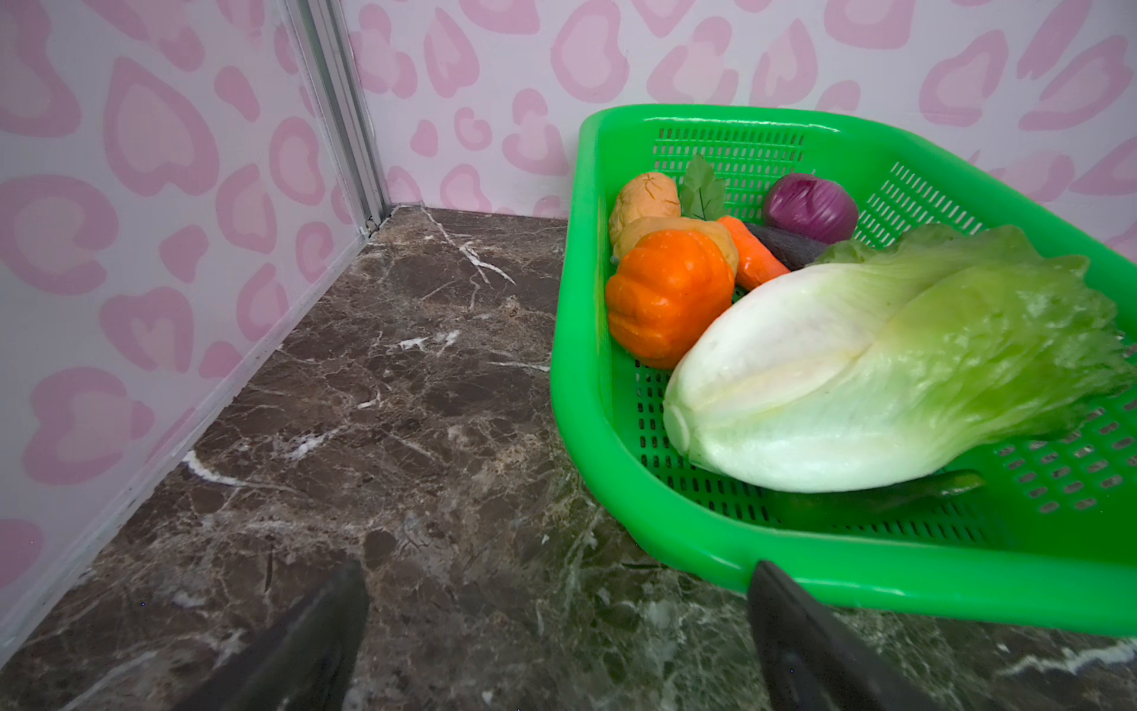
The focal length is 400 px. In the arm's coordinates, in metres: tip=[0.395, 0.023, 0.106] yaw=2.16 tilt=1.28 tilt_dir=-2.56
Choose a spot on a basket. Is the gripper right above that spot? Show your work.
Basket: at (572, 380)
Spot straight below the gripper: (546, 678)
Offset right in the picture ≈ 0.008 m
Offset up in the picture ≈ 0.067 m
Picture right, in the arm's axes = (cos(yaw), sin(yaw)) = (cos(2.16), sin(2.16)) = (-0.556, 0.831)
Picture up, in the arm's axes = (-sin(yaw), cos(yaw)) = (-0.831, -0.556)
Move = offset right * picture right + offset up * picture up = 0.008 * (-0.556, 0.831) + 0.067 * (-0.831, -0.556) = (-0.060, -0.031) m
Target = tip + move = (0.395, 0.023) + (-0.060, -0.031) = (0.335, -0.008) m
Distance to move = sqrt((-0.060)^2 + (-0.031)^2) = 0.068 m
Lined up (within 0.02 m)? 0.068 >= 0.02, so no
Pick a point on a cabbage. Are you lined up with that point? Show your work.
Cabbage: at (863, 374)
Spot straight below the gripper: (546, 678)
Offset right in the picture ≈ 0.116 m
Offset up in the picture ≈ 0.067 m
Picture right, in the arm's axes = (cos(yaw), sin(yaw)) = (cos(2.16), sin(2.16)) = (-0.556, 0.831)
Picture up, in the arm's axes = (-sin(yaw), cos(yaw)) = (-0.831, -0.556)
Move = offset right * picture right + offset up * picture up = 0.116 * (-0.556, 0.831) + 0.067 * (-0.831, -0.556) = (-0.120, 0.059) m
Target = tip + move = (0.395, 0.023) + (-0.120, 0.059) = (0.275, 0.082) m
Distance to move = sqrt((-0.120)^2 + 0.059^2) = 0.134 m
Lined up (within 0.02 m)? 0.134 >= 0.02, so no
